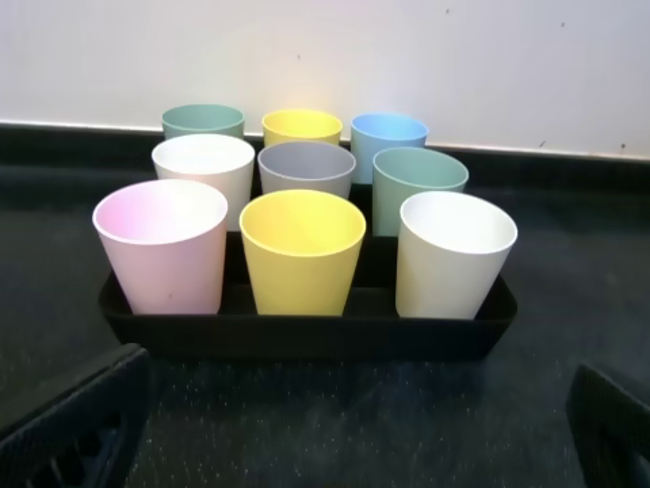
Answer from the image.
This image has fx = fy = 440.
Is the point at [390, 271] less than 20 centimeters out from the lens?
Nope
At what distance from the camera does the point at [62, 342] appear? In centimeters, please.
28 centimeters
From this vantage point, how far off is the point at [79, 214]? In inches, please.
16 inches
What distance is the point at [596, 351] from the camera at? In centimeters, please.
30 centimeters
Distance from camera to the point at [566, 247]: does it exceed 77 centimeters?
Nope
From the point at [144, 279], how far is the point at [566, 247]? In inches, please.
15 inches
